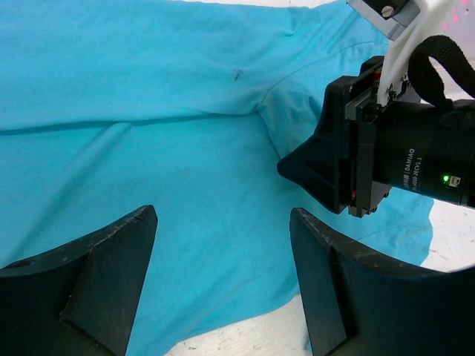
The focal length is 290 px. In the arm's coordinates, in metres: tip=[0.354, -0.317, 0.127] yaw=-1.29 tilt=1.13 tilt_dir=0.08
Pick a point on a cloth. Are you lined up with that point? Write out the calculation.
Cloth: pixel (149, 133)
Where the gripper would land, going straight down: (175, 224)
Offset right in the picture ≈ -0.026 m
Offset up in the picture ≈ 0.075 m
Picture right, in the arm's axes = (cos(yaw), sin(yaw)) = (cos(-1.29), sin(-1.29)) = (0.277, -0.961)
Picture up, in the arm's axes = (-sin(yaw), cos(yaw)) = (0.961, 0.277)
Move = offset right * picture right + offset up * picture up = -0.026 * (0.277, -0.961) + 0.075 * (0.961, 0.277) = (0.065, 0.046) m
New position = tip + move = (0.354, -0.317) + (0.065, 0.046) = (0.419, -0.271) m
Length of the move = sqrt(0.065^2 + 0.046^2) = 0.080 m
Lined up (within 0.02 m)? 0.080 >= 0.02, so no
